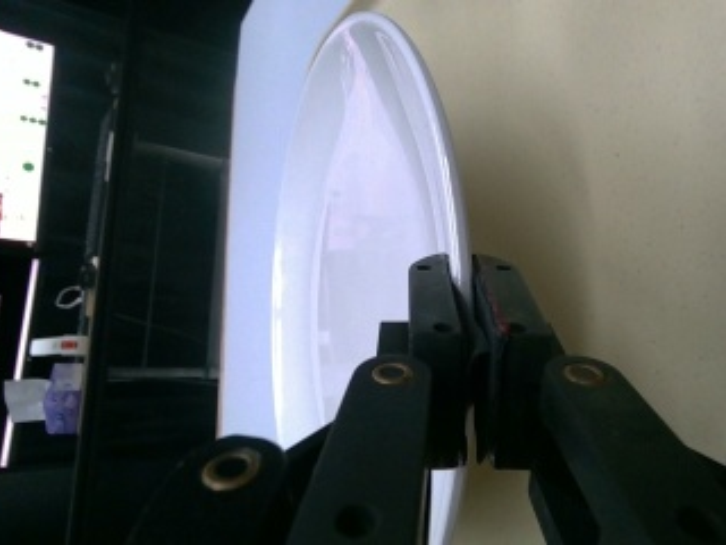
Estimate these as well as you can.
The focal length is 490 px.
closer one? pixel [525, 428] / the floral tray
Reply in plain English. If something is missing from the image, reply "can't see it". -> can't see it
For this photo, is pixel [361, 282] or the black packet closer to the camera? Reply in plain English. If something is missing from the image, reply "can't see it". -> can't see it
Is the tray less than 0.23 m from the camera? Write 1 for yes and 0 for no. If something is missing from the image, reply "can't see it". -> 1
